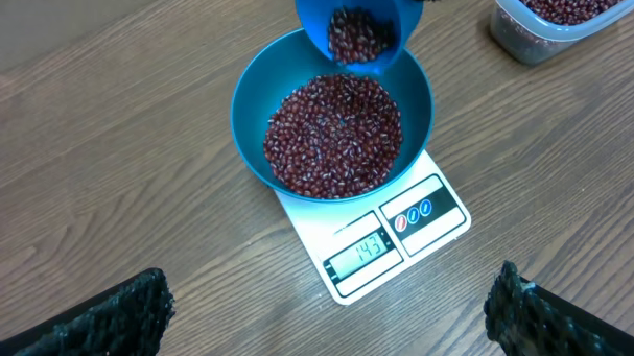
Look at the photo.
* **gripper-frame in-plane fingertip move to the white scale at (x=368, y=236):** 3.1 cm to the right, 12.7 cm down
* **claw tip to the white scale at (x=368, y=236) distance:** 23.1 cm
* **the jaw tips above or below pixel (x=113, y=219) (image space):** below
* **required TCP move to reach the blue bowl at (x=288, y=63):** 4.5 cm to the left, 2.0 cm up, 26.7 cm forward
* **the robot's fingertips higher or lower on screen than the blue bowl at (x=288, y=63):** lower
